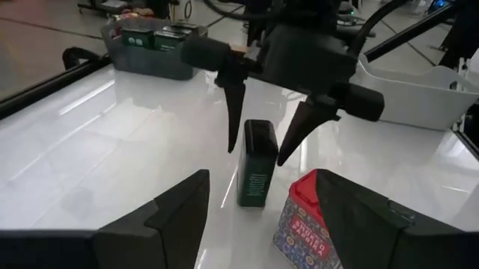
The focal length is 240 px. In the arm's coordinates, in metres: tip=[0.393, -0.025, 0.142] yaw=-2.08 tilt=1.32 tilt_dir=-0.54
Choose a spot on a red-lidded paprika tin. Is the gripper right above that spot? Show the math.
Red-lidded paprika tin: at (307, 219)
Spot straight below the gripper: below the image
Offset right in the image ≈ 0.052 m
Offset up in the image ≈ 0.040 m
Image right, in the arm's axes = (cos(yaw), sin(yaw)) = (cos(-2.08), sin(-2.08)) = (-0.487, -0.873)
Image up, in the arm's axes = (-sin(yaw), cos(yaw)) = (0.873, -0.487)
Move = offset right × image right + offset up × image up = 0.052 × (-0.487, -0.873) + 0.040 × (0.873, -0.487) = (0.010, -0.065) m
Target = tip + move = (0.393, -0.025) + (0.010, -0.065) = (0.403, -0.090) m
Length of the move = √(0.010² + (-0.065)²) = 0.066 m
Lined up (within 0.02 m)? 0.066 ≥ 0.02, so no
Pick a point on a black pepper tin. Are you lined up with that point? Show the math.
Black pepper tin: at (255, 175)
Spot straight below the gripper: below the image
Offset right in the image ≈ 0.015 m
Offset up in the image ≈ 0.096 m
Image right, in the arm's axes = (cos(yaw), sin(yaw)) = (cos(-2.08), sin(-2.08)) = (-0.487, -0.873)
Image up, in the arm's axes = (-sin(yaw), cos(yaw)) = (0.873, -0.487)
Move = offset right × image right + offset up × image up = 0.015 × (-0.487, -0.873) + 0.096 × (0.873, -0.487) = (0.077, -0.060) m
Target = tip + move = (0.393, -0.025) + (0.077, -0.060) = (0.470, -0.085) m
Length of the move = √(0.077² + (-0.060)²) = 0.098 m
Lined up (within 0.02 m)? 0.098 ≥ 0.02, so no
